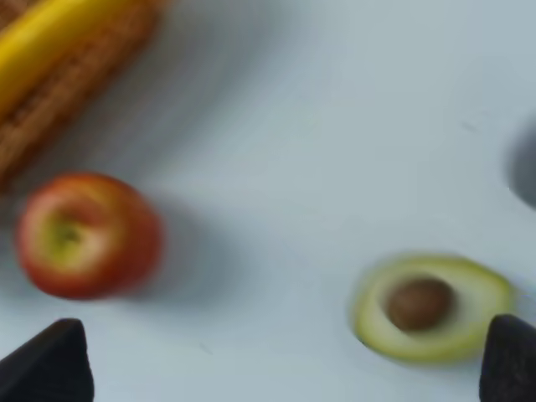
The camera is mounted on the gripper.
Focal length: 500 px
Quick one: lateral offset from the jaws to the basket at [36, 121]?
Left 15.4 cm.
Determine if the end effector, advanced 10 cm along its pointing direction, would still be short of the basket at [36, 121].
Yep.
